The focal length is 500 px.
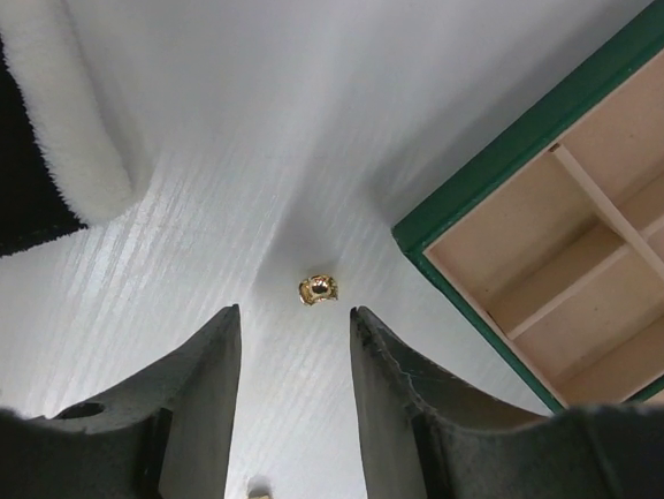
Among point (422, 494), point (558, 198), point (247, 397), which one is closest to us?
point (422, 494)

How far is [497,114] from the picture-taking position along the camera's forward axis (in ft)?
0.498

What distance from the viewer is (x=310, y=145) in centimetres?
15.2

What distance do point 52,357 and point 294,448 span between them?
0.095m

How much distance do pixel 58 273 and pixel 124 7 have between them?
8.7cm

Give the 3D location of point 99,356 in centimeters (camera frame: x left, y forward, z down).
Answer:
(8.3, 17.1, 3.8)

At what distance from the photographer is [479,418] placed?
69 mm

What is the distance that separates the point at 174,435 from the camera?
0.067 meters

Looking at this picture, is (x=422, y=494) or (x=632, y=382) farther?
(x=632, y=382)

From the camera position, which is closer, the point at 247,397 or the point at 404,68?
the point at 404,68

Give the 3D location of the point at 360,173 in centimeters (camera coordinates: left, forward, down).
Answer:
(-0.9, 15.5, -2.3)

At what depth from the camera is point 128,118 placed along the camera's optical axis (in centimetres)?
14.6

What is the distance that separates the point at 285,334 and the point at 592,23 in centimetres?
13.1

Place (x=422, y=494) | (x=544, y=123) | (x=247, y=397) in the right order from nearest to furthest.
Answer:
(x=422, y=494) < (x=544, y=123) < (x=247, y=397)

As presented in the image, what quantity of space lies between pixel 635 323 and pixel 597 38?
91 millimetres

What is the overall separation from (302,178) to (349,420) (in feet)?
0.300

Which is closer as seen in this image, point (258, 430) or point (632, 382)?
point (632, 382)

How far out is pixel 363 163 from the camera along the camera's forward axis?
0.154 m

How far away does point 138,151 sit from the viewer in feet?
0.490

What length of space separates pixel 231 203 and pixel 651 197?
0.125m

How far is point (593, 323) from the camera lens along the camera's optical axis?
0.558 feet

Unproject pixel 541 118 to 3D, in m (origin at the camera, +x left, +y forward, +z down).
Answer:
(-0.057, 0.140, -0.036)

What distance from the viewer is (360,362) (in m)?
0.120
